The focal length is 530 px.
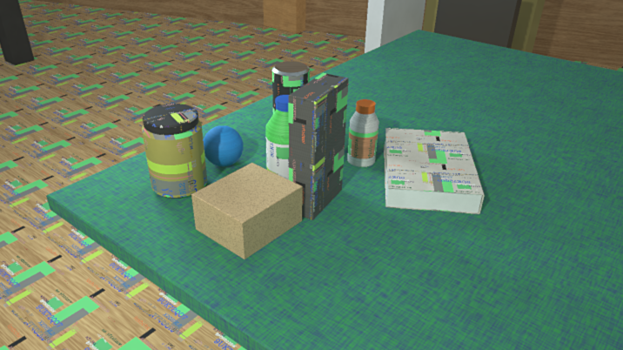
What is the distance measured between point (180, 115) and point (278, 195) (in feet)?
0.630

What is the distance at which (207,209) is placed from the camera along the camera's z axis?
26.86 inches

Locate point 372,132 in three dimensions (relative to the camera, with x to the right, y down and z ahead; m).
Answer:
(0.098, -0.068, 0.852)

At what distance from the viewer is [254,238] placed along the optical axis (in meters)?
0.672

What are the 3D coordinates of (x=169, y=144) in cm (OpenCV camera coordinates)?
(-19.9, -4.3, 73.4)

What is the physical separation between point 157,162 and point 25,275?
1.035 metres

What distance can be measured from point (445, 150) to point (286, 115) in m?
0.280

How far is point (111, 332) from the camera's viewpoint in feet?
4.413

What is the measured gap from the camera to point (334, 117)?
0.717 metres

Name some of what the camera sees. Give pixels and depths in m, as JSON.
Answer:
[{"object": "book", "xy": [431, 171], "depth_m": 0.804}, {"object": "bottle", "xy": [363, 134], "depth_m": 0.850}, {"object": "box", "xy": [247, 209], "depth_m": 0.666}, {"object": "ball", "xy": [223, 145], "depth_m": 0.830}]

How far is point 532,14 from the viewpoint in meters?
2.184

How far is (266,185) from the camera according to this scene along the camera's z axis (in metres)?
0.716

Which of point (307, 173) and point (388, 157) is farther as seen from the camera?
point (388, 157)

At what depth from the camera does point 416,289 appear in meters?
0.633

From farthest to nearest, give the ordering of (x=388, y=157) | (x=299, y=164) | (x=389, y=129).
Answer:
(x=389, y=129) → (x=388, y=157) → (x=299, y=164)

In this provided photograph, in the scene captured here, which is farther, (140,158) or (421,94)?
(421,94)

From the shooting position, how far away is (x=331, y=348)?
55.3 cm

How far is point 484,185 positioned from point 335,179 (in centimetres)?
24.3
